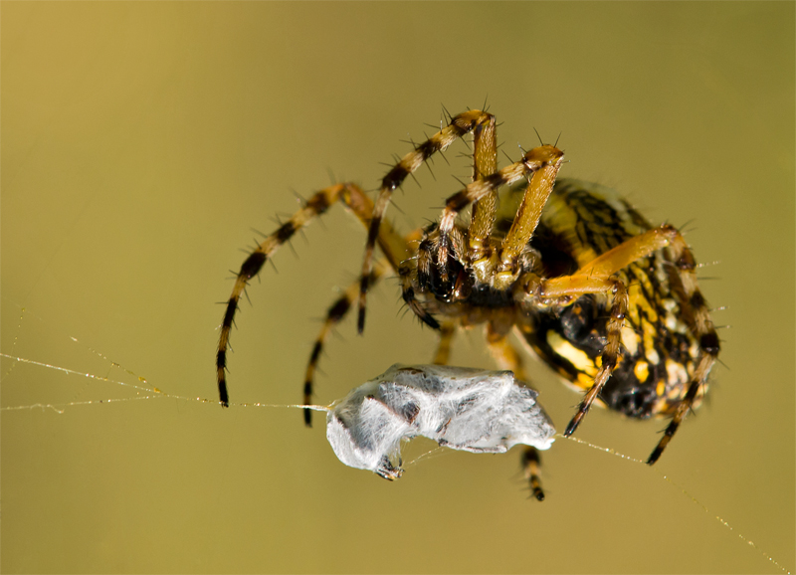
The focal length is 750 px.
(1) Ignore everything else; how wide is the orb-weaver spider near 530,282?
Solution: The estimated width of the orb-weaver spider near 530,282 is 1.4 centimetres.
